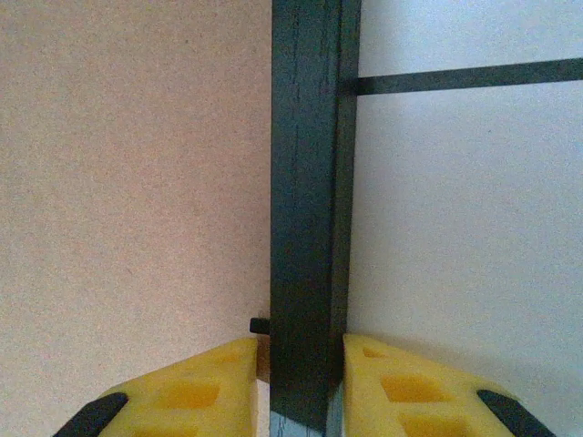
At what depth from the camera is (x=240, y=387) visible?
0.07 meters

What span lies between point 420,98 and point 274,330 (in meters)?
0.06

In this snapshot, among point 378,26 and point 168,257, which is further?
point 168,257

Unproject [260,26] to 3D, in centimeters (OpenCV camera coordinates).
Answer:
(-0.8, -4.9, 8.9)

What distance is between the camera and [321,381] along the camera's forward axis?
8.3 cm

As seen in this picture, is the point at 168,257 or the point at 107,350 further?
the point at 107,350

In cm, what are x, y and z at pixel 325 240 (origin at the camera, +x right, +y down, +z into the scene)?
(0.8, 0.4, 7.9)

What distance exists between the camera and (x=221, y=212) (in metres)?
0.10

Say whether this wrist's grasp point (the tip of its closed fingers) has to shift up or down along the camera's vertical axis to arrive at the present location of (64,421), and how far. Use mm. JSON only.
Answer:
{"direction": "down", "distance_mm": 52}

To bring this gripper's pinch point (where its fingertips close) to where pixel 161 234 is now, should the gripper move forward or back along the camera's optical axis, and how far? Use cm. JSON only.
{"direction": "forward", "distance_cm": 2.0}

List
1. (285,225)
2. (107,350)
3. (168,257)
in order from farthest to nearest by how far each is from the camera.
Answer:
(107,350)
(168,257)
(285,225)

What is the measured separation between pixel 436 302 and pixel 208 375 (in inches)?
2.06

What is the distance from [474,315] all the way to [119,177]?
109 millimetres

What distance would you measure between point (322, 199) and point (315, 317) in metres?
0.03

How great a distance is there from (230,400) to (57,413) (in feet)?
0.46

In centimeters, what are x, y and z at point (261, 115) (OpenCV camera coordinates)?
(-0.7, -2.7, 9.2)

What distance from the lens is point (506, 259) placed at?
0.07 meters

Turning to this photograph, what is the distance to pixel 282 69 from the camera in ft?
0.25

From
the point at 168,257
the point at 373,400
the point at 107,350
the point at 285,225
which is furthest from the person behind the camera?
the point at 107,350

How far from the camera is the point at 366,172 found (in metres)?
0.08

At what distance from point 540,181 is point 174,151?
0.09 metres

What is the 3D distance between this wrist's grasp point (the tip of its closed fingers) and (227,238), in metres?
0.04

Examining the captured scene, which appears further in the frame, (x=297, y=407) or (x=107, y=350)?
(x=107, y=350)

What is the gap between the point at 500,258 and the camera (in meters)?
0.07

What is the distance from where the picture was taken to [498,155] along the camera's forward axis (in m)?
0.07

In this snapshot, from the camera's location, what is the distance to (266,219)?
97mm

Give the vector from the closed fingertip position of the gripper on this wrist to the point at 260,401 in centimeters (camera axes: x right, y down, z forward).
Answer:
(-1.1, 1.6, 0.7)
